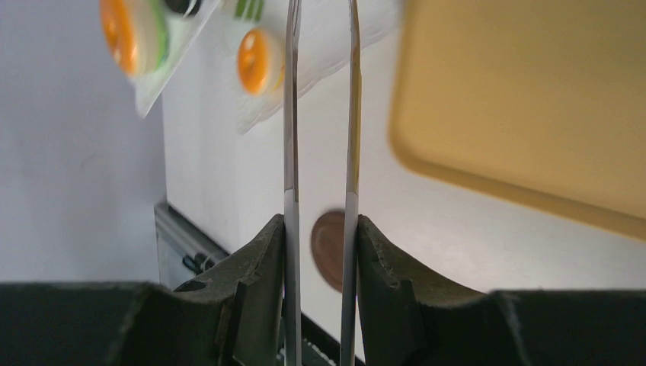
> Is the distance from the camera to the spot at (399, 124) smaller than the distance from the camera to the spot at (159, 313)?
no
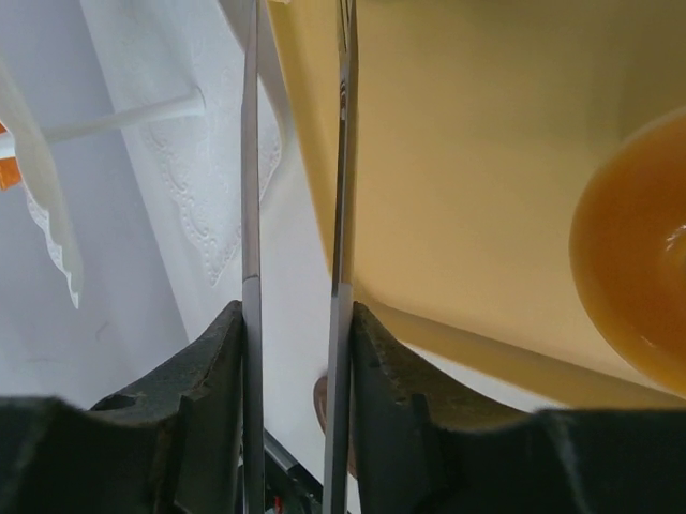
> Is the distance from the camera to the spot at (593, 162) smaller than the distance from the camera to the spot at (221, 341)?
no
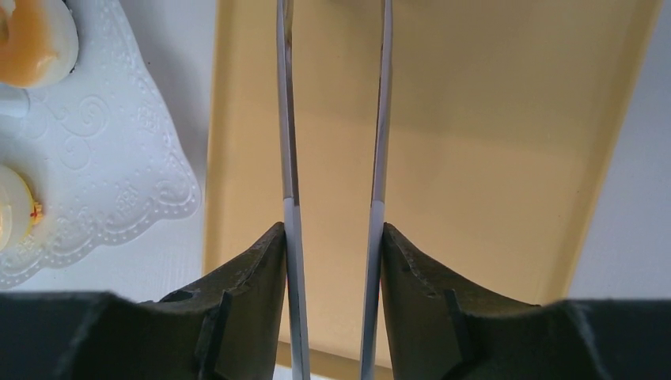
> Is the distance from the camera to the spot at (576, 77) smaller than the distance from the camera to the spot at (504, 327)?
no
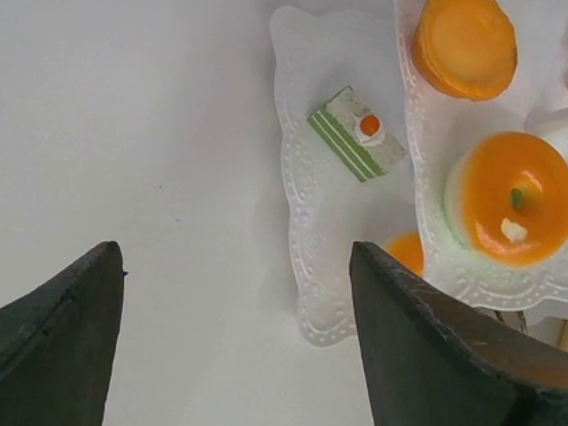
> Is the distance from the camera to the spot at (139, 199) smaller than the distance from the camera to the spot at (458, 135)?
no
